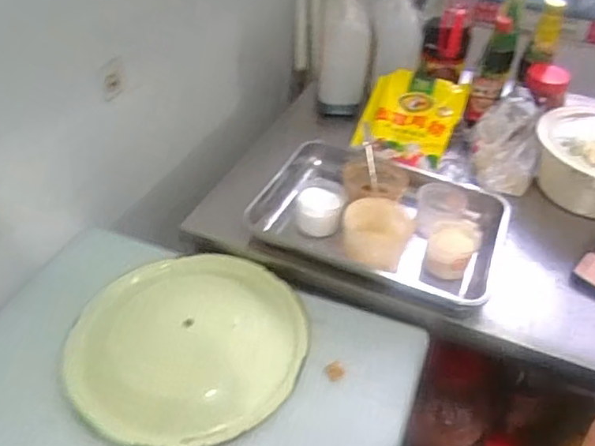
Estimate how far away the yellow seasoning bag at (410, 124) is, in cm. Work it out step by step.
Endpoints: (367, 100), (455, 130)
Real size ≈ 17.2 cm
Size in the image = √((455 − 367)² + (130 − 100)²) = 93 px
Focal length ≈ 570 px
Depth = focal length × real size ÷ size in the image = 570 × 17.2 ÷ 93 = 105.4 cm
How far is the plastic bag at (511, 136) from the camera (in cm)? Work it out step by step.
Endpoints: (520, 88), (507, 194)
Real size ≈ 19.3 cm
Size in the image = √((520 − 507)² + (194 − 88)²) = 107 px
Depth = focal length × real size ÷ size in the image = 570 × 19.3 ÷ 107 = 102.8 cm
